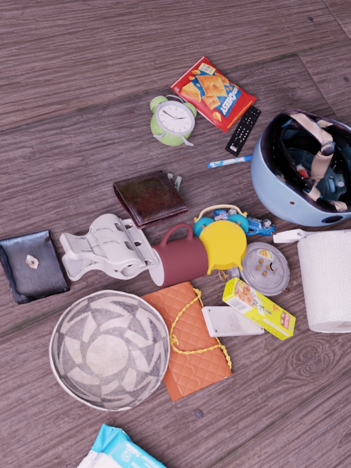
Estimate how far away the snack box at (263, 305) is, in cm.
104.5
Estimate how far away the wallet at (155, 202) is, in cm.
105.4
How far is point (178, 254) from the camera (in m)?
0.978
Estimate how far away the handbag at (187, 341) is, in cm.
98.1
